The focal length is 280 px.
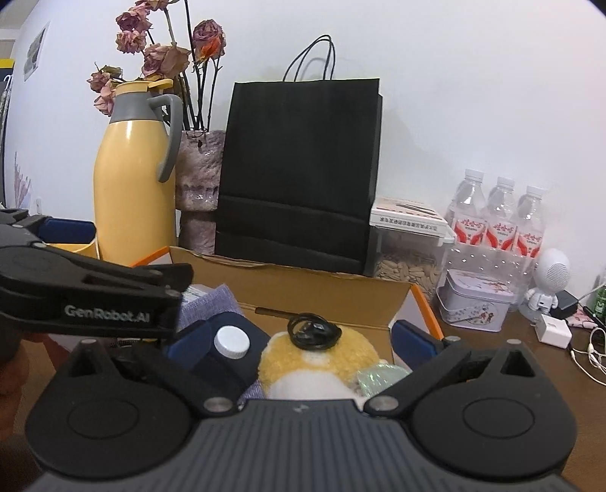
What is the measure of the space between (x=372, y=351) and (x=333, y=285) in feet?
0.39

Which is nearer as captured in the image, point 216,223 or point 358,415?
point 358,415

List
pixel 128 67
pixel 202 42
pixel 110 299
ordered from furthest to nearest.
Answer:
pixel 128 67 → pixel 202 42 → pixel 110 299

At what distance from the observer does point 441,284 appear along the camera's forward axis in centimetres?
41.2

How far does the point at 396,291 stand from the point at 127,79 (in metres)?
0.88

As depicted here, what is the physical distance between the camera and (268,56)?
1.539 feet

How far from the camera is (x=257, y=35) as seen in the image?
1.506ft

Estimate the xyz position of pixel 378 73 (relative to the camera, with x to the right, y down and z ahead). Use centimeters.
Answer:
(13.7, -32.2, 42.0)

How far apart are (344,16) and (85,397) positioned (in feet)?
2.03

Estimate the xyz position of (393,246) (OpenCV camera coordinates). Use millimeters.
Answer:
(128, -10, 384)

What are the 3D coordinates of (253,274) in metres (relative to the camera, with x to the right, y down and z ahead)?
(-0.061, 0.026, 0.350)

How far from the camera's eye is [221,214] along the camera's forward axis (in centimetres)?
47.4

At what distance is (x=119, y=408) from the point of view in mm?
46

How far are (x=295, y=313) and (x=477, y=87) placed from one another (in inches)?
19.29

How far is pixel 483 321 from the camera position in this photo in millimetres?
347

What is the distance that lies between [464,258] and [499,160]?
0.627 ft

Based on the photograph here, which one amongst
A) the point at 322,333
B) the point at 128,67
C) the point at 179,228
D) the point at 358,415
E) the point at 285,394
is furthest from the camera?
the point at 128,67

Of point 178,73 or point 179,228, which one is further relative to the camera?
point 179,228

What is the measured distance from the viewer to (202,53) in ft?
0.93

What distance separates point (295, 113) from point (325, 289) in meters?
0.26

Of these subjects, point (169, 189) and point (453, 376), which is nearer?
point (453, 376)

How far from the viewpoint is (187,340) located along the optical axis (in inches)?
4.16

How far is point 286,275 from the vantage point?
13.49 inches
